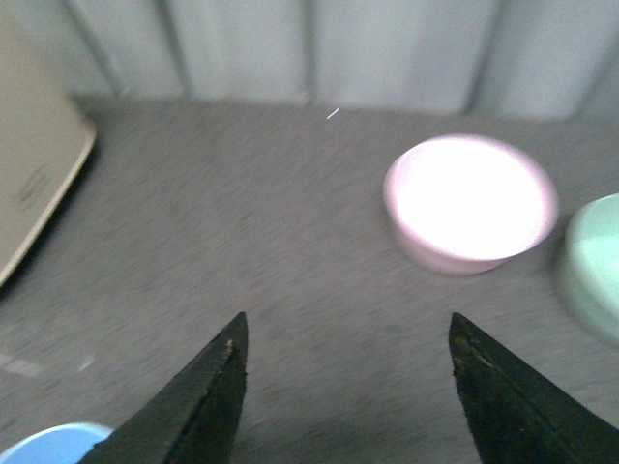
**Question:** I'd like the distance from the camera to the spot at pixel <118, 83>. Reply in plain English.
**Answer:** Looking through the camera, the spot at pixel <118, 83> is about 45.8 centimeters away.

**Question:** which is nearer, the spot at pixel <191, 54> or the spot at pixel <229, 311>
Reply in plain English.
**Answer:** Comparing the spot at pixel <191, 54> and the spot at pixel <229, 311>, the smaller distance from the camera belongs to the spot at pixel <229, 311>.

**Question:** Which object has the greater depth, the spot at pixel <168, 393> or the spot at pixel <149, 33>? Reply in plain English.
**Answer:** Seen from the camera, of the spot at pixel <168, 393> and the spot at pixel <149, 33> the further one is the spot at pixel <149, 33>.

**Question:** What's the as-the-crow-flies distance from the spot at pixel <168, 393> to the spot at pixel <191, 54>? Reply in plain English.
**Answer:** A straight line from the spot at pixel <168, 393> to the spot at pixel <191, 54> would be 42.8 centimeters long.

**Question:** Quick one: depth of the spot at pixel <143, 155>? Reply in plain English.
**Answer:** Seen from the camera, the spot at pixel <143, 155> lies at a depth of 39.5 centimeters.

